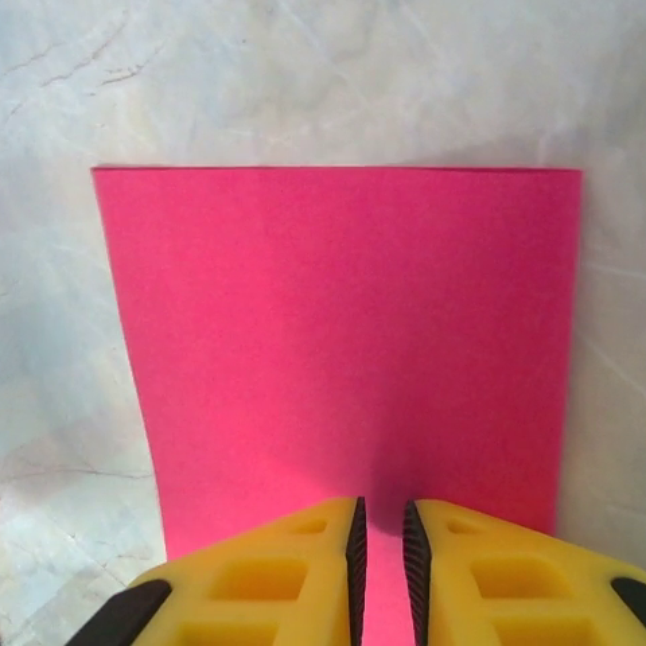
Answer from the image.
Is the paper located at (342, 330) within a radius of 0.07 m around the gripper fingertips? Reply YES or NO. YES
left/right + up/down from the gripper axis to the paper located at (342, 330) left 0.008 m and up 0.034 m
